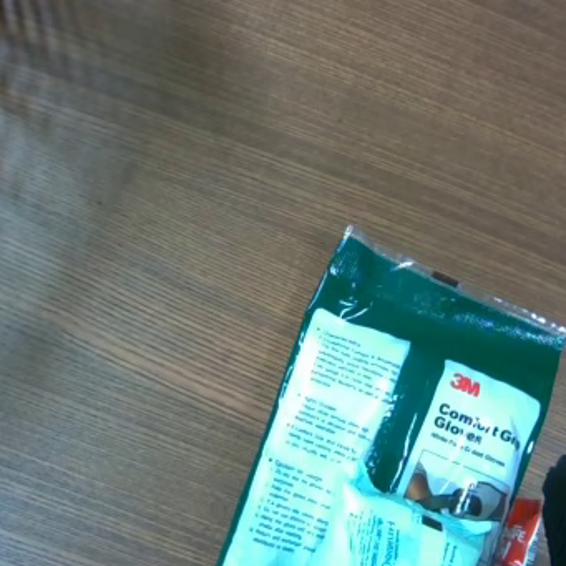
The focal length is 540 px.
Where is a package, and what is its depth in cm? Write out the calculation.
Position in the image: (420, 379)
Edges: (275, 409), (514, 493)
Apparent size = √((514 - 275)² + (493 - 409)²) = 253 px
Physical size ≈ 12.7 cm
Distance = focal length × physical size / apparent size = 540 × 12.7 / 253 = 27.1 cm
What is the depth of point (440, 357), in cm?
27.3
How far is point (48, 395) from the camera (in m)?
0.27
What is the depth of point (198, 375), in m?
0.28
